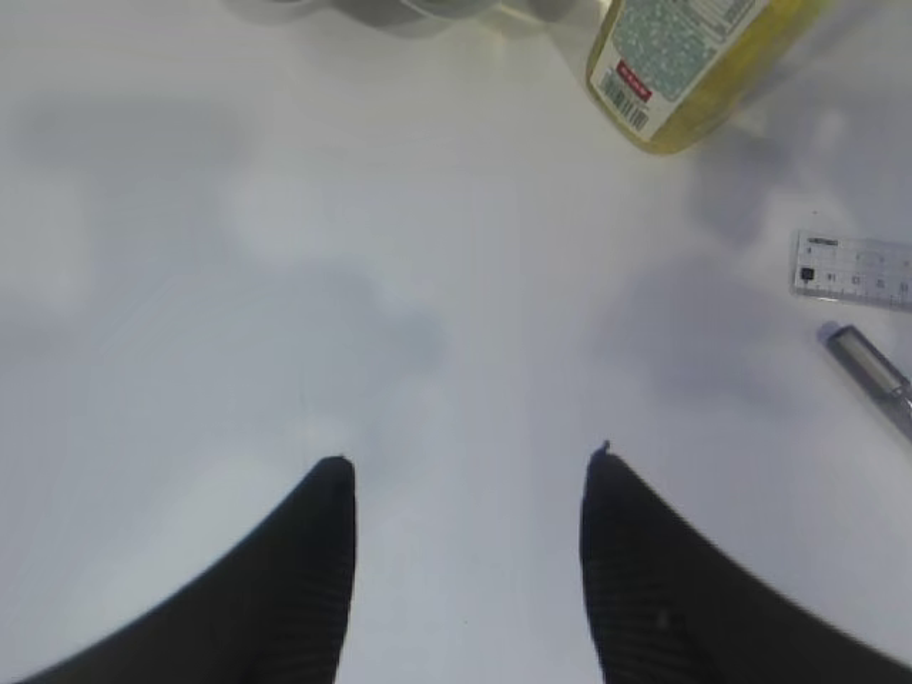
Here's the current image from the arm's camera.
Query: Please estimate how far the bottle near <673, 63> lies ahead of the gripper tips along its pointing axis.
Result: 0.163 m.
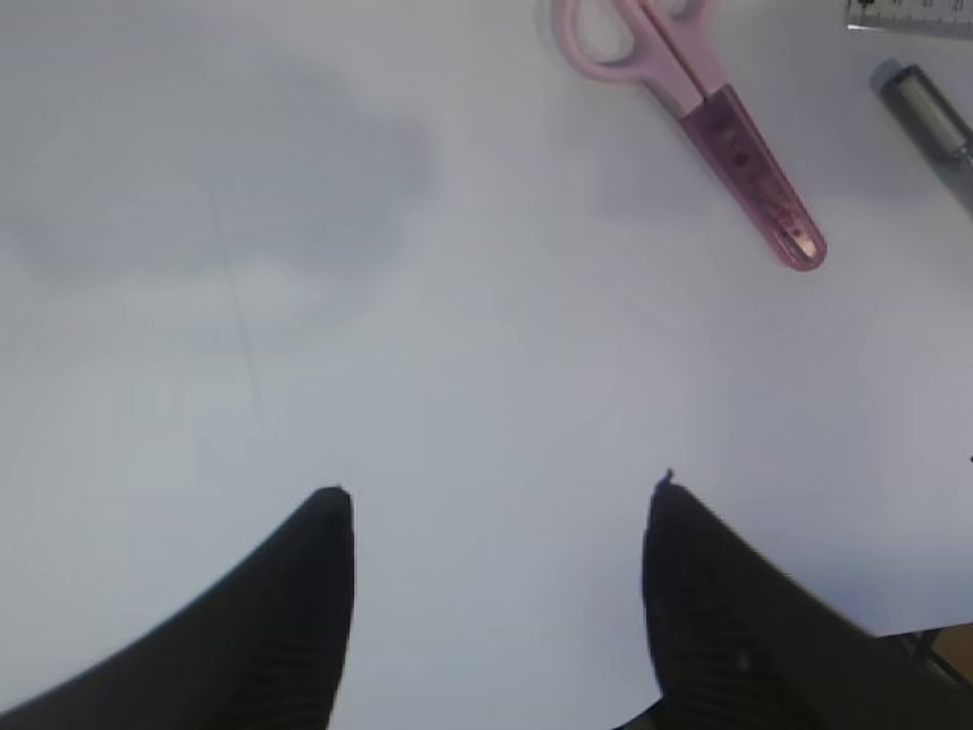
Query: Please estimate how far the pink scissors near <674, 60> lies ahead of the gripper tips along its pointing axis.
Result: 0.150 m.
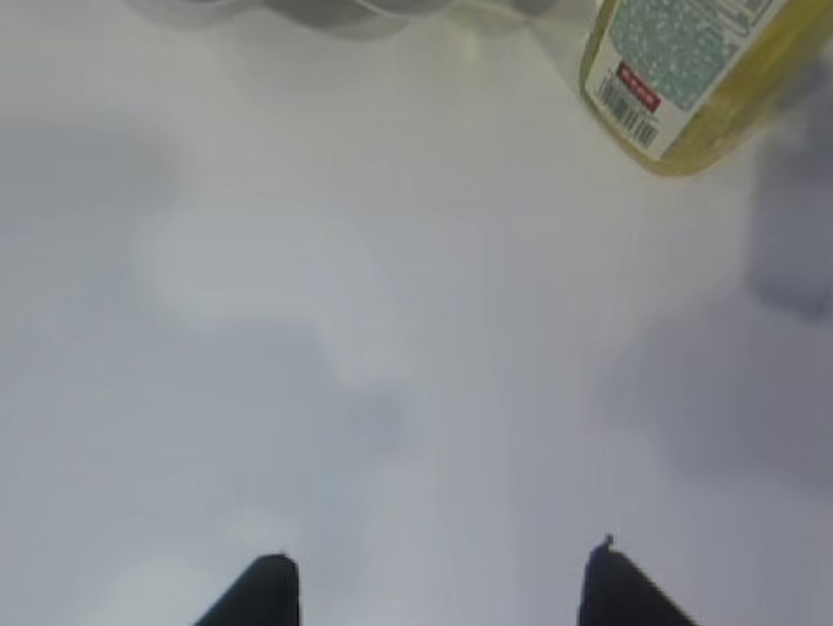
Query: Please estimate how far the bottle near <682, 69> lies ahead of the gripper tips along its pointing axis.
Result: 0.164 m.
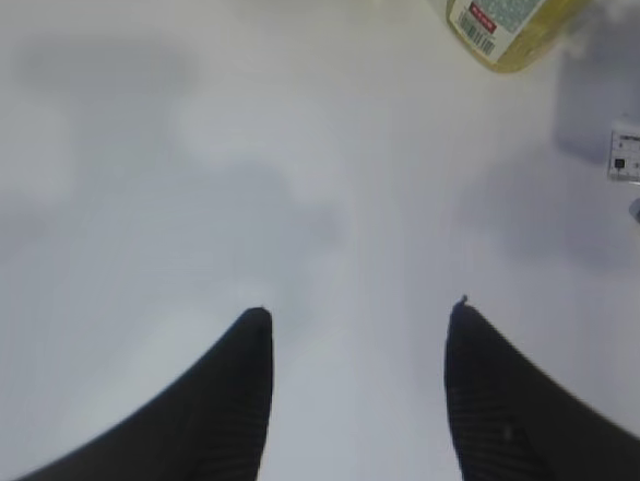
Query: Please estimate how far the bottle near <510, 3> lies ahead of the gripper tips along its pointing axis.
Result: 0.162 m.
